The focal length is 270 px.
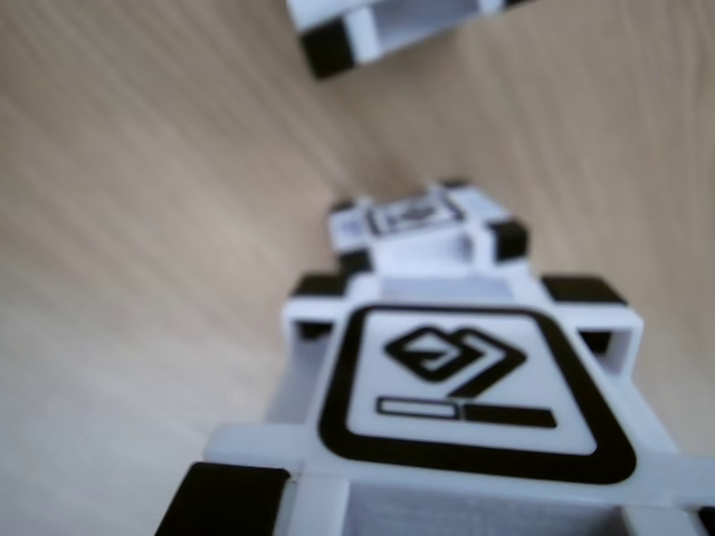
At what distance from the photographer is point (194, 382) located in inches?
6.10

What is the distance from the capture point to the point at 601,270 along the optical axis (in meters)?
0.155

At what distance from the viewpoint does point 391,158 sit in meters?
0.118

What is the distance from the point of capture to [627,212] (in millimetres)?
142

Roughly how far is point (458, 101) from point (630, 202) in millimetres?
109

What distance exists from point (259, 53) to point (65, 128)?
0.078m

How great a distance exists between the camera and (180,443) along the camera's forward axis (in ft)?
0.573

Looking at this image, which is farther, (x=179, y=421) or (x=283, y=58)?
(x=179, y=421)

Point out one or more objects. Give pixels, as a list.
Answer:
- carried cube [447, 392]

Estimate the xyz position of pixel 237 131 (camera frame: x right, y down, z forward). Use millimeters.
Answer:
(-44, -54, 108)

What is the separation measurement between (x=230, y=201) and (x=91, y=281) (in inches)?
3.01

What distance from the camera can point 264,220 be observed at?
123mm

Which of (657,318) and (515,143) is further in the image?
(657,318)

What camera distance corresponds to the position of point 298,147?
4.42 inches

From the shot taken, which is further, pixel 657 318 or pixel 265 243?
pixel 657 318

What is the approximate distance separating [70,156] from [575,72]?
0.671 feet

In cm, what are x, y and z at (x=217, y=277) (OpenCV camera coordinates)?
(-6.3, 0.5, 13.1)

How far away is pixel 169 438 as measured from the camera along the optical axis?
17.2 cm
